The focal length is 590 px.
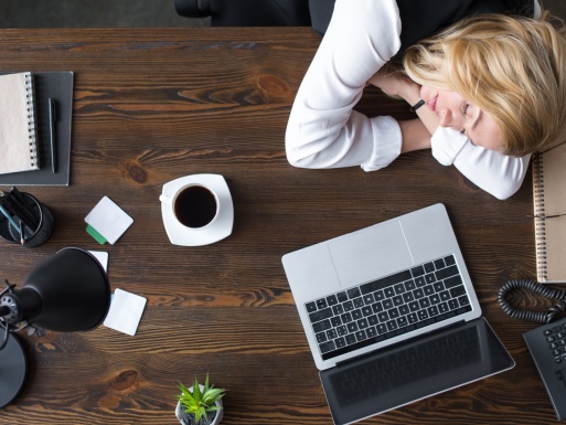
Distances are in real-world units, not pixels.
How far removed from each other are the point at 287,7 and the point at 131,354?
0.76 meters

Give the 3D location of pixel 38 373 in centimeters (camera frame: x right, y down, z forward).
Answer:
(-44, 29, 108)

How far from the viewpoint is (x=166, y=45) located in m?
1.14

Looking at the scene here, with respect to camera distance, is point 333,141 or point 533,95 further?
point 333,141

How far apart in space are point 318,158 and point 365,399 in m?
0.43

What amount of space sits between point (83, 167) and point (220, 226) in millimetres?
283

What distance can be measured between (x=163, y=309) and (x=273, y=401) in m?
0.26

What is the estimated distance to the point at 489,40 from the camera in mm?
894

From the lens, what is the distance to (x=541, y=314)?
1062 mm

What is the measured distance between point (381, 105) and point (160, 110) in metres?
0.42

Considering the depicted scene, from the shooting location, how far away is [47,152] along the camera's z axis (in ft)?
3.67

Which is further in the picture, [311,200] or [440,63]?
[311,200]

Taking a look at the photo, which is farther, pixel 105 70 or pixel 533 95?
pixel 105 70

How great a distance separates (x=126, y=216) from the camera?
3.62 feet

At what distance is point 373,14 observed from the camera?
0.91 meters

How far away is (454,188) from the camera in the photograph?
111 cm

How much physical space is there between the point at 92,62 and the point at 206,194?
1.14 feet

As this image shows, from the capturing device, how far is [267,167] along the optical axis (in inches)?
44.0

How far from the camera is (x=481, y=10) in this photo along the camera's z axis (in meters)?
0.92

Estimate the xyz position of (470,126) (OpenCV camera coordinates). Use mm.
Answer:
(307, -141, 957)

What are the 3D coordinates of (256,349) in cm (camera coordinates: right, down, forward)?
(-5, 25, 108)
